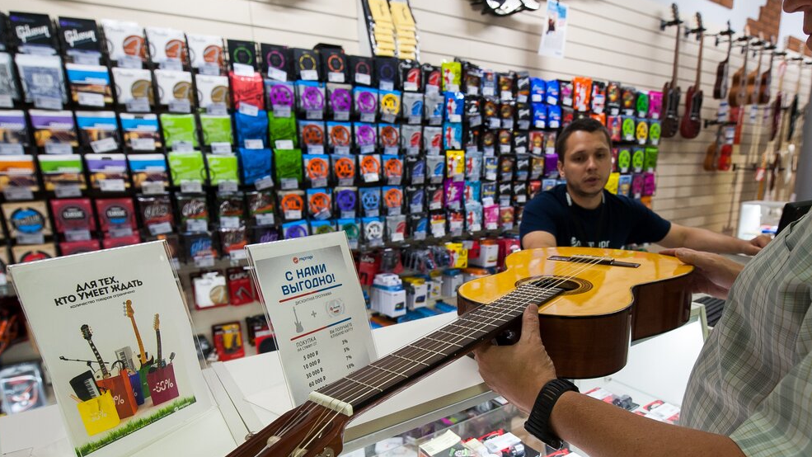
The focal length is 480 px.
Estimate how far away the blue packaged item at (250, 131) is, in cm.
253.3
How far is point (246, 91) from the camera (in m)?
2.482
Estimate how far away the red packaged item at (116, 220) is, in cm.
230.3
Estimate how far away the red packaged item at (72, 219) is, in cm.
220.3
